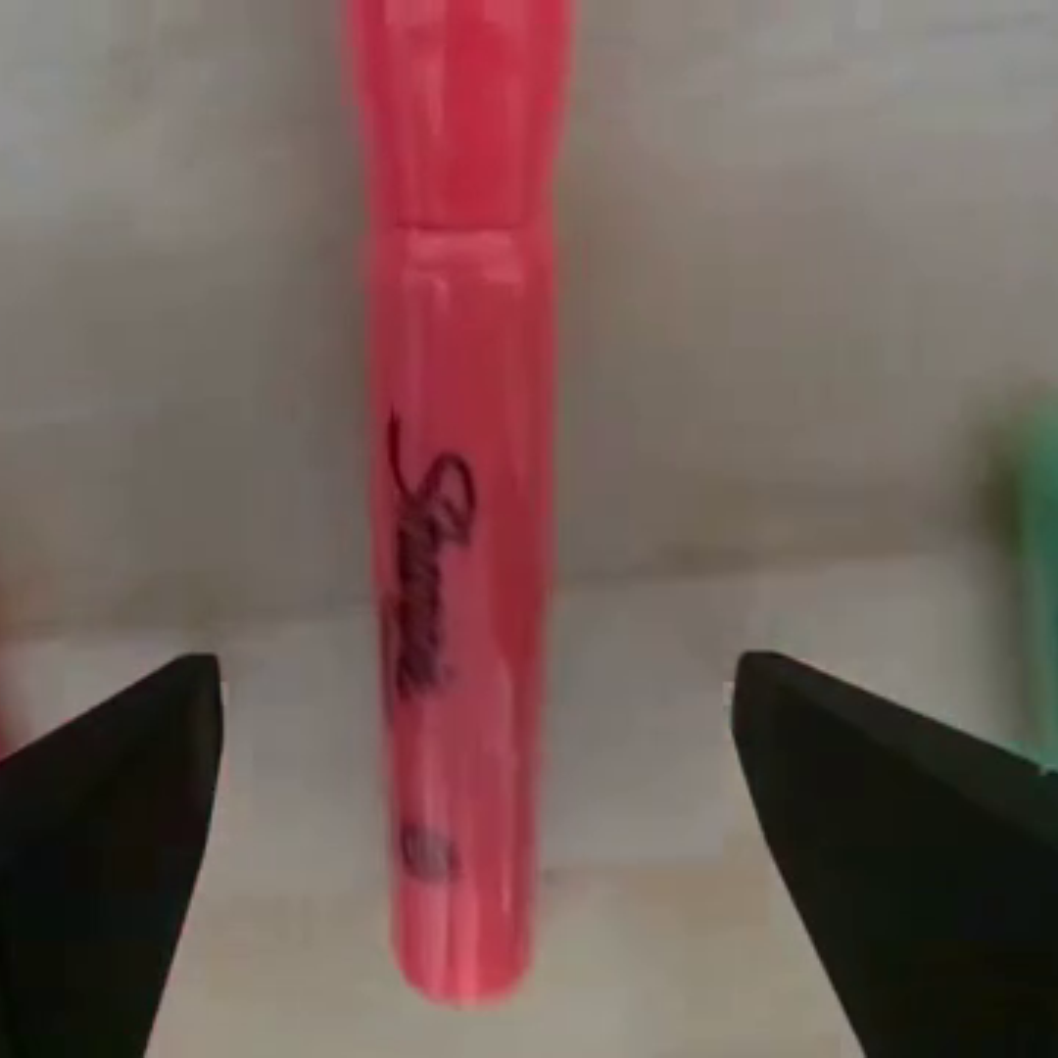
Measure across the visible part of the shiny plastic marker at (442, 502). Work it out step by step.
Actual size ≈ 1.6 cm
Opposite edges: (374, 502), (548, 502)
Apparent size = 548 − 374 = 174 px
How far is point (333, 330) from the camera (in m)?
0.095
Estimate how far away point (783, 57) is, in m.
0.083
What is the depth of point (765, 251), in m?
0.092
